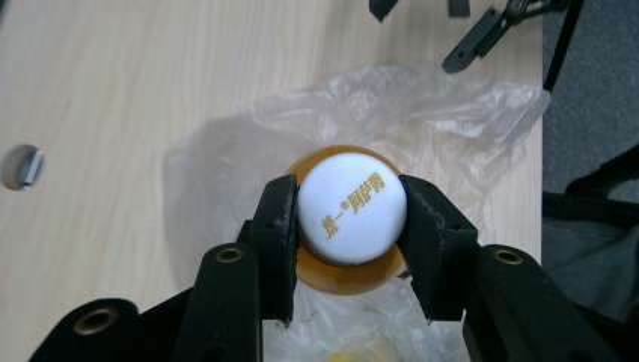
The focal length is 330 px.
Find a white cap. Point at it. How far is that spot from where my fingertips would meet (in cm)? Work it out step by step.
Where the fingertips would meet: at (347, 202), depth ~ 11.4 cm
White cap: at (351, 196), depth ~ 9.1 cm
Forward = object depth - fingertip depth = 9.1 - 11.4 = -2.3 cm
Right of the fingertips ~ -0.1 cm
Down from the fingertips ~ -0.3 cm
Straight-line distance = sqrt(forward**2 + right**2 + down**2) = sqrt((-2.3)**2 + (-0.1)**2 + (-0.3)**2) = 2.3 cm
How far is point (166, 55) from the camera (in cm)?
35.5
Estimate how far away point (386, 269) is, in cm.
10.3
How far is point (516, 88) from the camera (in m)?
0.258
